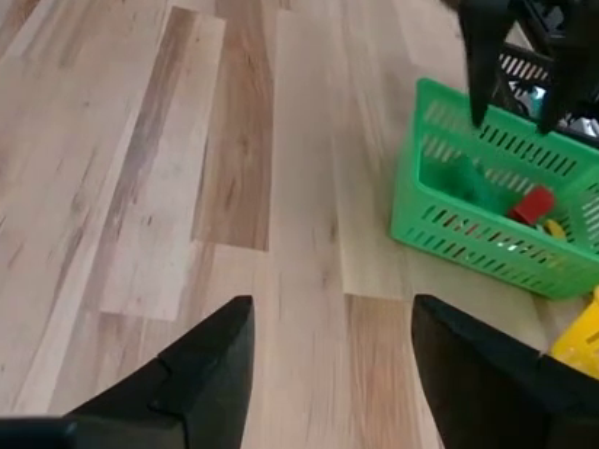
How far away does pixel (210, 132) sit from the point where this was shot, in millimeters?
I'd estimate 308 mm.
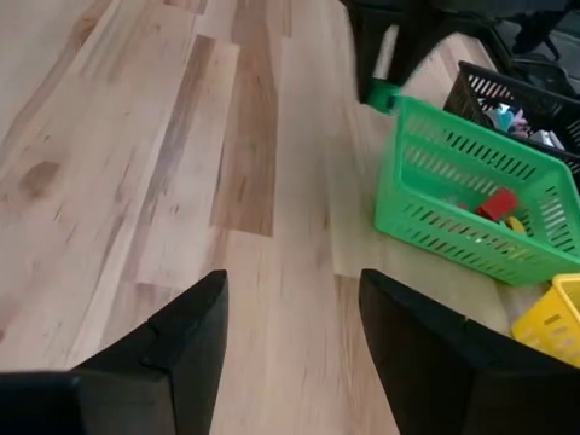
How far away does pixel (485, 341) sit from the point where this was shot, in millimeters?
I'd estimate 68 mm.
